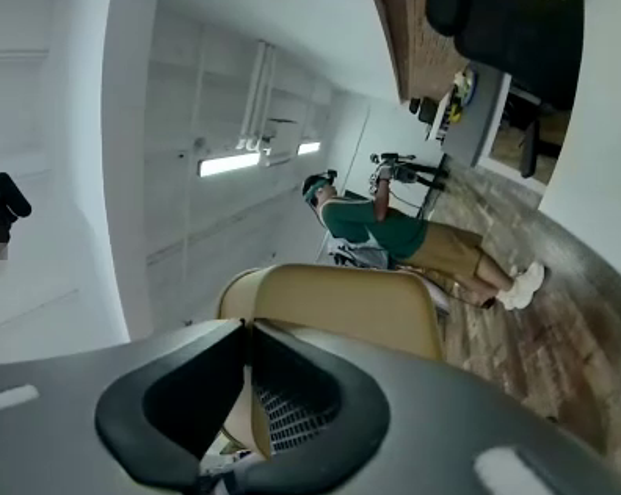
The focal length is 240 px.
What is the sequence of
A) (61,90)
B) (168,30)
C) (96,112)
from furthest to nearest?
(168,30)
(61,90)
(96,112)

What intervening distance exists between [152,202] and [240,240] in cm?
248.5

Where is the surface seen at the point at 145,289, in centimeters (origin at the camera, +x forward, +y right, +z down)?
(136.7, -109.7, 32.8)

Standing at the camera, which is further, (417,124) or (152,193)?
(417,124)

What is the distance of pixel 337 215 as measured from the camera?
1.467 m

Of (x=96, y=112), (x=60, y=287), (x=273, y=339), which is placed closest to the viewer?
(x=273, y=339)

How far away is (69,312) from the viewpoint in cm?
187.1

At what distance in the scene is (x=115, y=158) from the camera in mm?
759

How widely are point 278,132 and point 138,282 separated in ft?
9.759

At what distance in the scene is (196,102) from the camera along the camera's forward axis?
1.979m

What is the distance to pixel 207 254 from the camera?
3947mm

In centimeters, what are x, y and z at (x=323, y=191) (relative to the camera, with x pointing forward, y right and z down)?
(160.7, 9.8, -37.4)

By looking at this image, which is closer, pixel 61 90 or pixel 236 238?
pixel 61 90

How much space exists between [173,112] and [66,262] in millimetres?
1973

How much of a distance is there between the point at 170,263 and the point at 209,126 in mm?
2121

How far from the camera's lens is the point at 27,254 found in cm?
119.6

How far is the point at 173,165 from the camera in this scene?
7.680 feet

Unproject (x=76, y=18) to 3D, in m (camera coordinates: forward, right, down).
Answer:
(0.425, -1.054, -1.082)

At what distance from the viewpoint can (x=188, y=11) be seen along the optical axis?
3.825 feet

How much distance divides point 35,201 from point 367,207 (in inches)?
101.37

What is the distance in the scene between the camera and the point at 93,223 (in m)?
0.990

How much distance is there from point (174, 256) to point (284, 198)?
3.390m

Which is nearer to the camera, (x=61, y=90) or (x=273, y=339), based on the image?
(x=273, y=339)
